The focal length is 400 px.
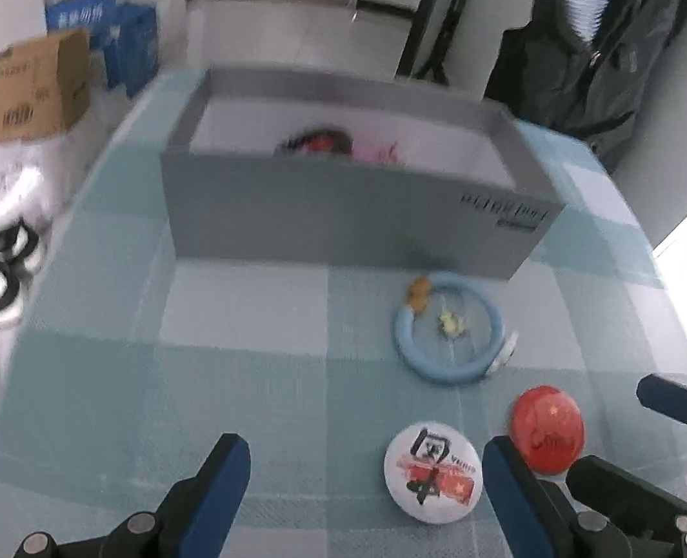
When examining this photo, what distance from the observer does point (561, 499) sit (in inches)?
2.81

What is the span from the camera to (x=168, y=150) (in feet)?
0.445

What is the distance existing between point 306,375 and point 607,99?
495mm

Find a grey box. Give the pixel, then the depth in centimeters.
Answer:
[359, 213], 17.0 centimeters

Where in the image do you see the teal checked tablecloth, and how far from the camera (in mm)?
(248, 356), 159 mm

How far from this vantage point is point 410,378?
6.53 inches

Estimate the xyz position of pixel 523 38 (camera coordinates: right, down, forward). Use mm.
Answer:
(236, -344, 435)

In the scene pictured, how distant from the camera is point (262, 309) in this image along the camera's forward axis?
0.174 meters

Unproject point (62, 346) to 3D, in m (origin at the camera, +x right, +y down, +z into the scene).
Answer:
(-0.126, 0.024, 0.143)

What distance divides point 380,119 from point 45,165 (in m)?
0.803

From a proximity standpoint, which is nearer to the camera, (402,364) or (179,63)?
(402,364)

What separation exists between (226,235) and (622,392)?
0.747ft

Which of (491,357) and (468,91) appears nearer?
(491,357)

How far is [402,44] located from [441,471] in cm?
196.6

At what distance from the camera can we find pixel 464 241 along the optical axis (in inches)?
7.37

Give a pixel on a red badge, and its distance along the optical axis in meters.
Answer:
[547,429], 0.151 meters

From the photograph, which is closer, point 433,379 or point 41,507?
point 41,507

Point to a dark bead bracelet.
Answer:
(318, 140)

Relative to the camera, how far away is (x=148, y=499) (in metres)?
0.115

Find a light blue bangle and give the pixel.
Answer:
(449,333)

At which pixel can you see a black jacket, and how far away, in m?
(598,52), 0.355 m

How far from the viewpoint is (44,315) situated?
0.149 m

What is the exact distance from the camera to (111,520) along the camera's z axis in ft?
0.349
